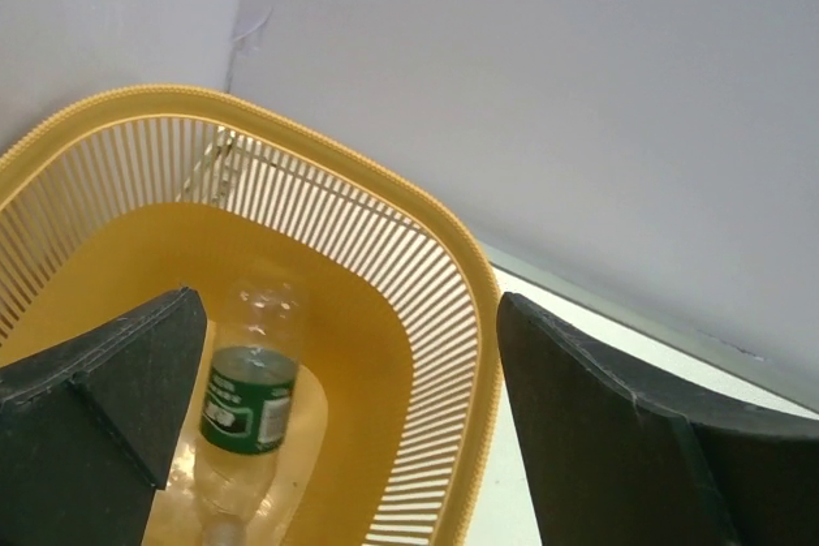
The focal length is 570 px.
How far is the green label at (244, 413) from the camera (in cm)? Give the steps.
Physical size ≈ 6.0 cm
Opposite edges: (204, 407), (286, 420)
Size in the image = √((286 - 204)² + (420 - 407)²) = 83 px
Depth = focal length · physical size / size in the image = 570 · 6.0 / 83 = 41.2 cm
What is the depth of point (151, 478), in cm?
11.6
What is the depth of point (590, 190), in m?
0.574
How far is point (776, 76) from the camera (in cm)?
41.7
